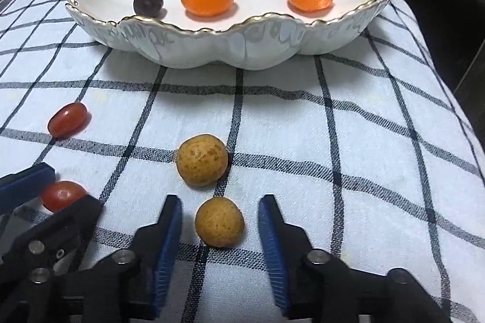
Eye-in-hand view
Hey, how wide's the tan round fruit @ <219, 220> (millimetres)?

Close to 22 millimetres.

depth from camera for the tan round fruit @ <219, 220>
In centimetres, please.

Approximately 11.9 centimetres.

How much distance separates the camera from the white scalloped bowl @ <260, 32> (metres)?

That's 0.130 metres.

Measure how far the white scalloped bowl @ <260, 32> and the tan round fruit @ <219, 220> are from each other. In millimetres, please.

Straight line: 89 millimetres.

